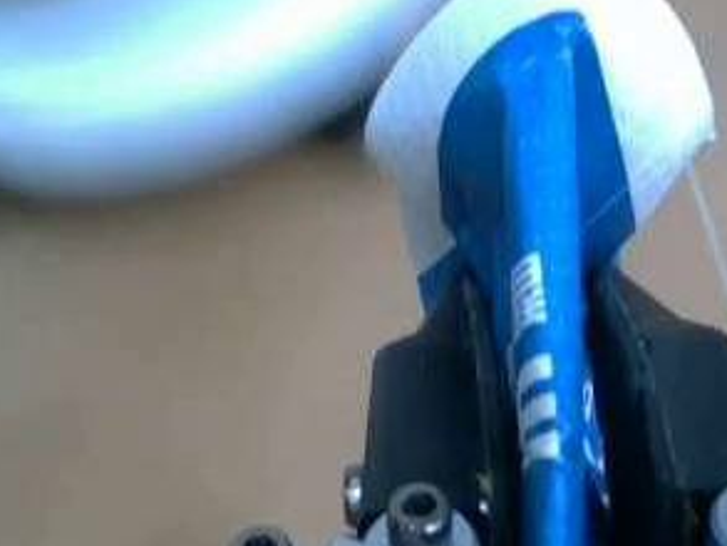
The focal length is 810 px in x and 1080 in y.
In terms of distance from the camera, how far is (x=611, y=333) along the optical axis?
4.42 inches

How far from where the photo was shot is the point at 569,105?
0.400 ft

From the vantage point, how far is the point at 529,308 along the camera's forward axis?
107 mm

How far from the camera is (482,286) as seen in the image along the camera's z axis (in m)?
0.13

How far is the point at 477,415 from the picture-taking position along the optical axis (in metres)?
0.10

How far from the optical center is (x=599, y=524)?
0.338 ft

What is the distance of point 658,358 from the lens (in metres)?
0.10
